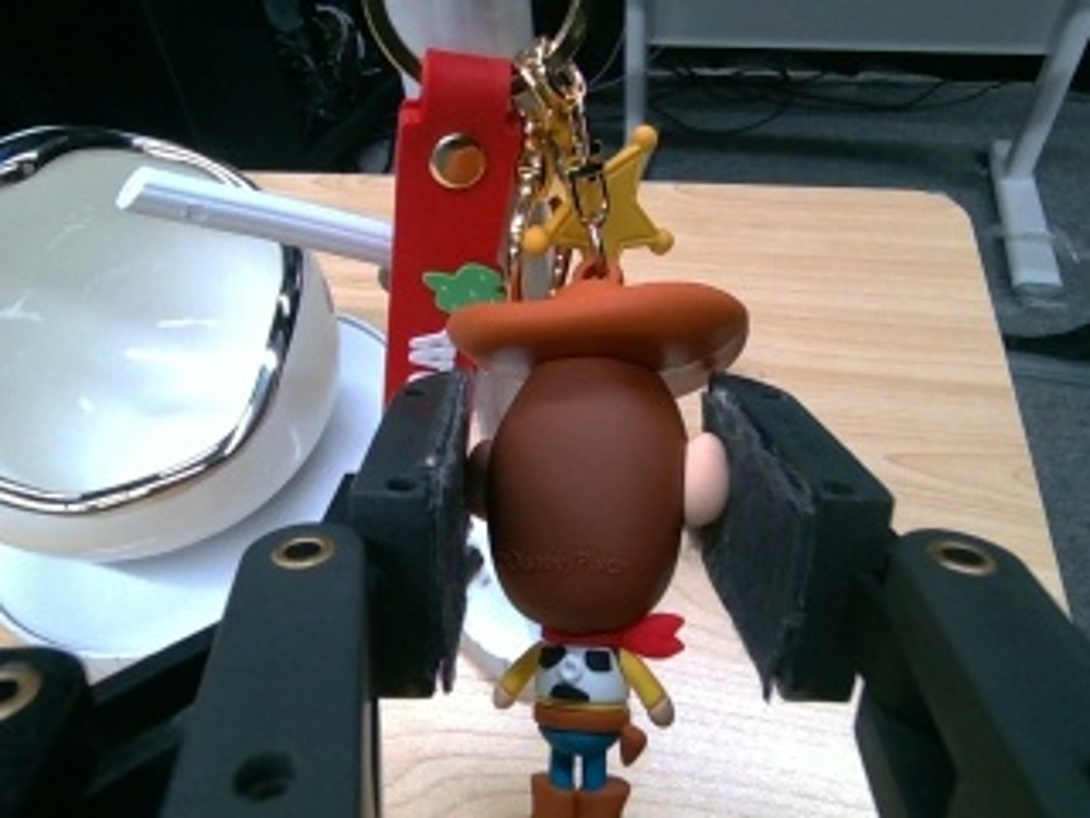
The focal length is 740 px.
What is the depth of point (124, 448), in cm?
26.1
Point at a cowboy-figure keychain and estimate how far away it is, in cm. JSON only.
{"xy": [587, 512], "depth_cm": 7.5}
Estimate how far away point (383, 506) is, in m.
0.072
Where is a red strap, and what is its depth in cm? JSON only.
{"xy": [444, 219], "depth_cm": 11.2}
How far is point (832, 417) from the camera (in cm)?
27.2
